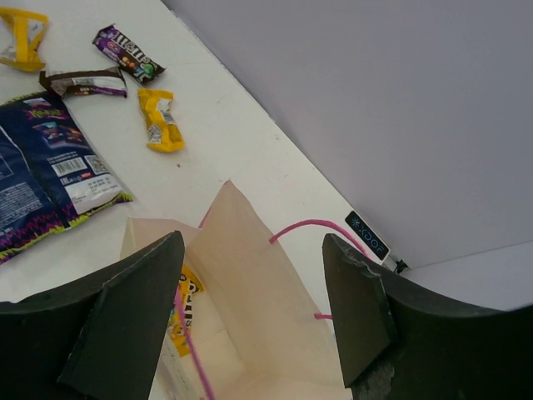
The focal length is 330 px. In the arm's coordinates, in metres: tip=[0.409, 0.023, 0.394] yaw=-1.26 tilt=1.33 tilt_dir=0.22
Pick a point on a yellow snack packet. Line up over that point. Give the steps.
Yellow snack packet: pixel (189, 283)
Where the gripper would land: (164, 315)
Offset right in the picture ≈ 0.025 m
Offset up in the picture ≈ 0.043 m
Picture right, in the arm's axes = (cos(yaw), sin(yaw)) = (cos(-1.26), sin(-1.26)) = (0.306, -0.952)
Picture up, in the arm's axes = (-sin(yaw), cos(yaw)) = (0.952, 0.306)
Move = offset right * picture right + offset up * picture up = 0.025 * (0.306, -0.952) + 0.043 * (0.952, 0.306) = (0.049, -0.011) m
Target = tip + move = (0.409, 0.023) + (0.049, -0.011) = (0.458, 0.012) m
Length of the move = sqrt(0.049^2 + (-0.011)^2) = 0.050 m
Lined up to begin with (within 0.02 m)? 0.050 >= 0.02, so no
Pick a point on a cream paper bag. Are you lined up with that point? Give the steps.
Cream paper bag: pixel (272, 303)
Where the gripper would land: (164, 315)
Offset right in the picture ≈ 0.086 m
Offset up in the picture ≈ 0.000 m
Picture right, in the arm's axes = (cos(yaw), sin(yaw)) = (cos(-1.26), sin(-1.26)) = (0.306, -0.952)
Picture up, in the arm's axes = (-sin(yaw), cos(yaw)) = (0.952, 0.306)
Move = offset right * picture right + offset up * picture up = 0.086 * (0.306, -0.952) + 0.000 * (0.952, 0.306) = (0.026, -0.082) m
Target = tip + move = (0.409, 0.023) + (0.026, -0.082) = (0.435, -0.059) m
Length of the move = sqrt(0.026^2 + (-0.082)^2) = 0.086 m
Lined up (within 0.02 m)? 0.086 >= 0.02, so no
